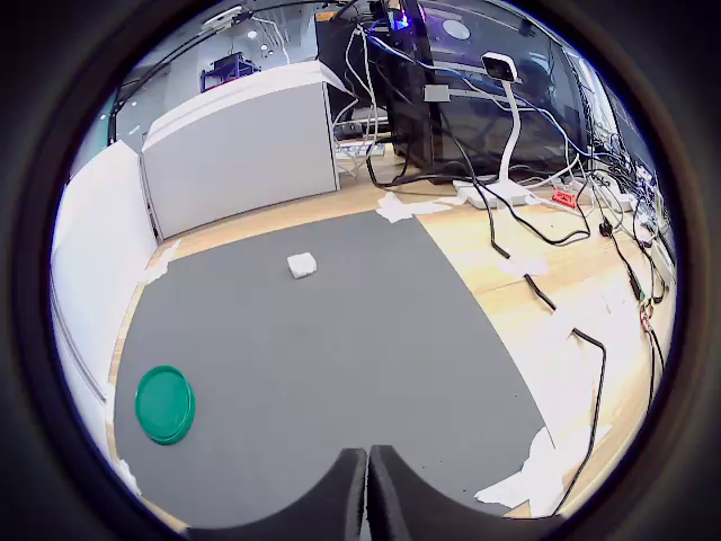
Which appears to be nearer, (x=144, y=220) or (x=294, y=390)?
(x=294, y=390)

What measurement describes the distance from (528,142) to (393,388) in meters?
0.50

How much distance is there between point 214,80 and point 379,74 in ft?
14.06

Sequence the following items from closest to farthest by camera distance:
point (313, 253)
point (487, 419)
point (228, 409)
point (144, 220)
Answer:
point (487, 419)
point (228, 409)
point (313, 253)
point (144, 220)

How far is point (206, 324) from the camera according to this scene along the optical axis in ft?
0.90

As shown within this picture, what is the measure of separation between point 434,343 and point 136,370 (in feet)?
0.98

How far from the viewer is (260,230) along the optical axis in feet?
1.35

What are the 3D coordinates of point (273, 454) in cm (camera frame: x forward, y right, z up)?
(16.6, -5.9, -11.4)

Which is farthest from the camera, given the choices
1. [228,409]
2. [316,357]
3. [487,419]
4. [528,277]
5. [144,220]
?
[144,220]

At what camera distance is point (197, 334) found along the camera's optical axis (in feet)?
0.86

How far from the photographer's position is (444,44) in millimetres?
307

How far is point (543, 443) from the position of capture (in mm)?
139

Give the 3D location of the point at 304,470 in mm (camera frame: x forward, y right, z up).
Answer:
(156, -36, -118)

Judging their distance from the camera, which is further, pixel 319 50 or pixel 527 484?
pixel 319 50

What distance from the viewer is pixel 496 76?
1.012ft

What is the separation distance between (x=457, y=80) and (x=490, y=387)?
411 millimetres

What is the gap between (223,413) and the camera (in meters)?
0.19

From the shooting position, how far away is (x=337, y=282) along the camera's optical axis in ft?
0.99

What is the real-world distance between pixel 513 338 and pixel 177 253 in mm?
455

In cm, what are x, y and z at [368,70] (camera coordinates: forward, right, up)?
(44.4, 0.9, 37.9)

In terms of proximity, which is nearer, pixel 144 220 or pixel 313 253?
pixel 313 253

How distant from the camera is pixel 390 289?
0.29 metres

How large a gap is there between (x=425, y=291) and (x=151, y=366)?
0.28 meters
